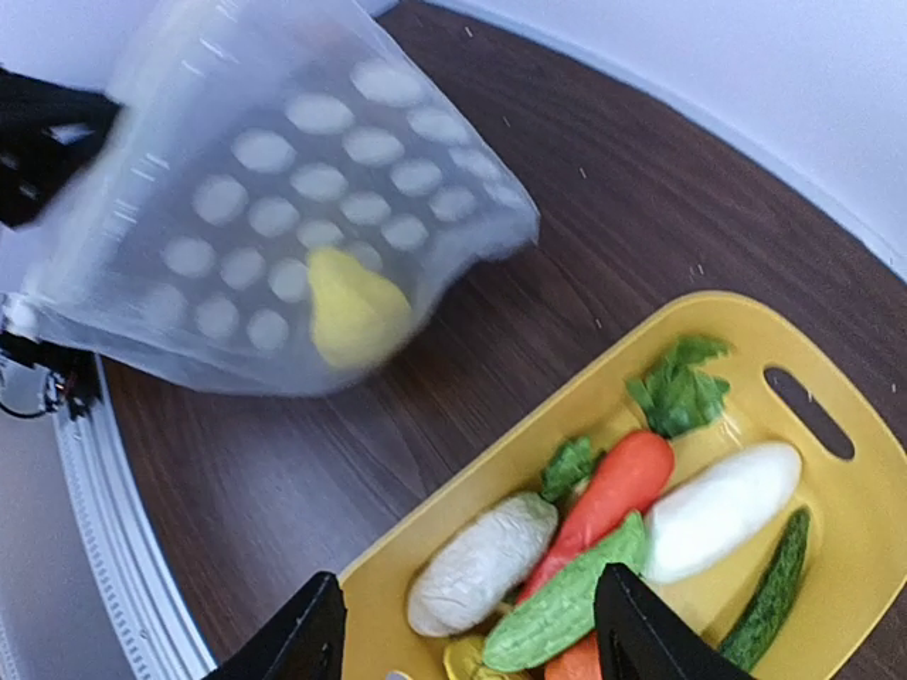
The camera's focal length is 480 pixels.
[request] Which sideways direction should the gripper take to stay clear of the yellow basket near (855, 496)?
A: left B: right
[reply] A: left
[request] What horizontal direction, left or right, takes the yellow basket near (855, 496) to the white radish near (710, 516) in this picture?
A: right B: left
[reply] B: left
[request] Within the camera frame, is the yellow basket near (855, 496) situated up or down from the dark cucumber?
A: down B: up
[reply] B: up
